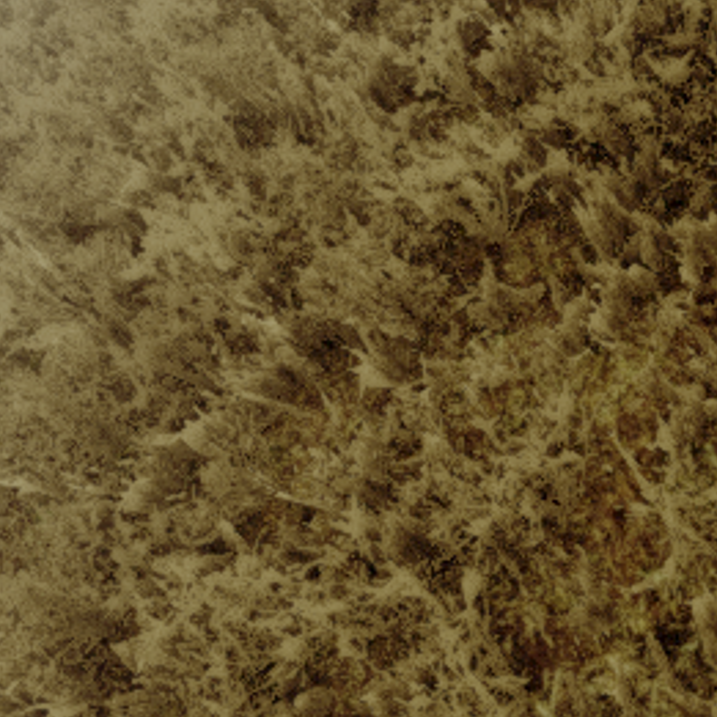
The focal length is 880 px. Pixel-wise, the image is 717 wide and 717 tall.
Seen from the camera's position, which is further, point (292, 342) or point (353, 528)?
point (292, 342)

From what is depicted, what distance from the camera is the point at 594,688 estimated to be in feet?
9.44

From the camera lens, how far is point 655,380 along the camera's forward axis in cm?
313

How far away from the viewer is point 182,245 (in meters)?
4.09

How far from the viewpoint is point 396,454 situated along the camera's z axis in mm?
3551

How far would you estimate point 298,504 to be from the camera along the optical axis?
369cm

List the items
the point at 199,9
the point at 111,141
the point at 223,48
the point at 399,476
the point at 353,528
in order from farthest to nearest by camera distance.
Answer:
1. the point at 199,9
2. the point at 111,141
3. the point at 223,48
4. the point at 399,476
5. the point at 353,528

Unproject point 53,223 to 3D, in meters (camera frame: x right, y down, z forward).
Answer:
(-1.84, -0.84, 5.32)

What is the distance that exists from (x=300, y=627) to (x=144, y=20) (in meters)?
3.74

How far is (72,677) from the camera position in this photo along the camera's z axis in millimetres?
3749

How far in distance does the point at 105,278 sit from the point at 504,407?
7.55 ft

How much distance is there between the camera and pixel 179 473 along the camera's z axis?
404 cm

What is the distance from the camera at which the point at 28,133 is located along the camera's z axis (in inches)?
209

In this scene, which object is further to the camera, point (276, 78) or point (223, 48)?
point (276, 78)

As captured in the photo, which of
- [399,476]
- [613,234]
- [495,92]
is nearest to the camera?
[613,234]

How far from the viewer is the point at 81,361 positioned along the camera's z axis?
4.23 meters

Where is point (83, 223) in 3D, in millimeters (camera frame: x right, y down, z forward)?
(-1568, -797, 5029)

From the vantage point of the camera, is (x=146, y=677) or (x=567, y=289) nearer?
(x=567, y=289)

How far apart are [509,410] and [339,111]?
5.68ft

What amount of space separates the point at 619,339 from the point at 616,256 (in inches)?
13.3

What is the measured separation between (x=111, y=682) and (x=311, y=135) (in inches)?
104

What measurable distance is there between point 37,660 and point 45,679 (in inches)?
2.9

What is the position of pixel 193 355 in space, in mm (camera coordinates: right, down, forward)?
(-709, -46, 3911)
